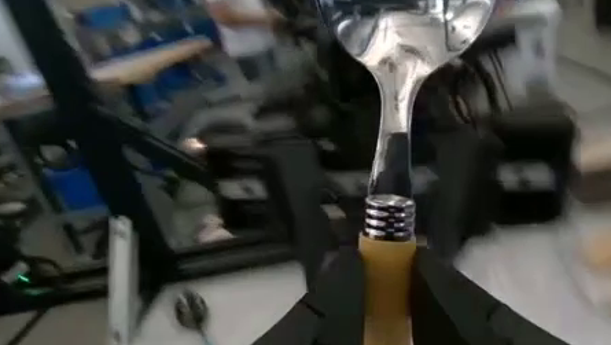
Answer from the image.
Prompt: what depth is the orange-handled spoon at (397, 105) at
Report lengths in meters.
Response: Close to 0.102 m.

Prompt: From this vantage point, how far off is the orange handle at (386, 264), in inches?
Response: 3.8 in.

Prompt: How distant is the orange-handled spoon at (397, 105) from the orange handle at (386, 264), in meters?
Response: Approximately 0.036 m.

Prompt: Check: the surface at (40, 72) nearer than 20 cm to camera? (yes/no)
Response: no

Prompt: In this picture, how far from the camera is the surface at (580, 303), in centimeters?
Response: Approximately 37.1 cm.

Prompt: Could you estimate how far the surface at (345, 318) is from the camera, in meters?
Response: 0.069 m.

